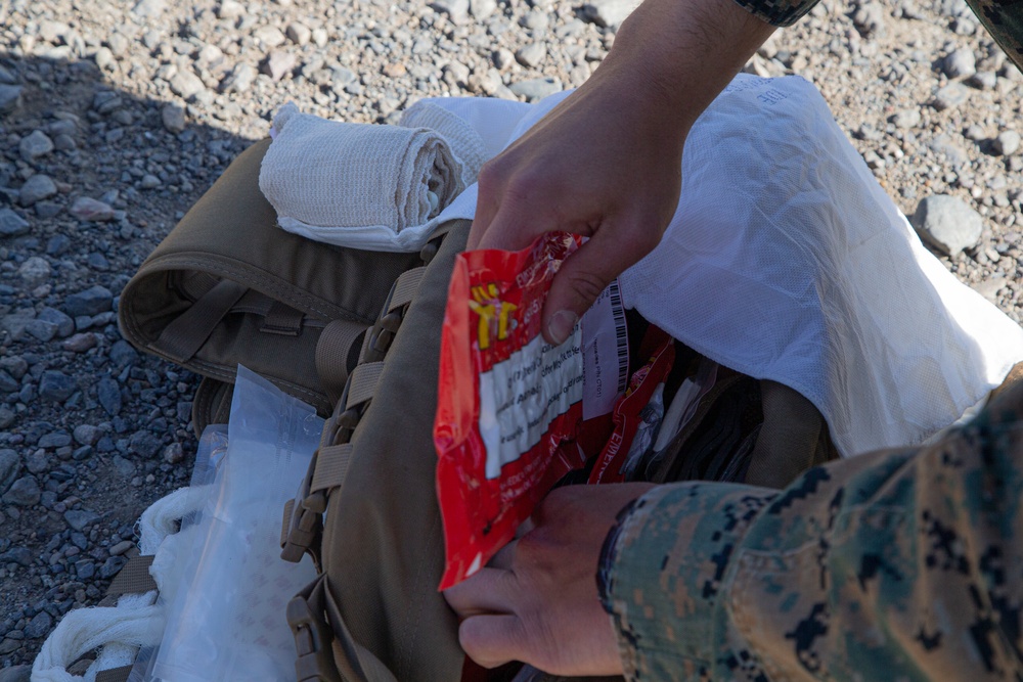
how long the red packaging at pixel (504,401) is?
=> 0.157 m
The white cloth at pixel (367,176) and the white label on package at pixel (527,396): which is further from the camera?
=> the white cloth
How long is the white label on package at pixel (527,396), measured along its longest visible side?
=> 0.087 m
Compute the depth of the coyote brown fabric bag in camera coordinates.
=> 0.824 m
Quick one: depth of the red packaging at pixel (504,401)?
=> 0.553 m
How long is the white cloth at pixel (367,176) physically?
=> 0.144 m
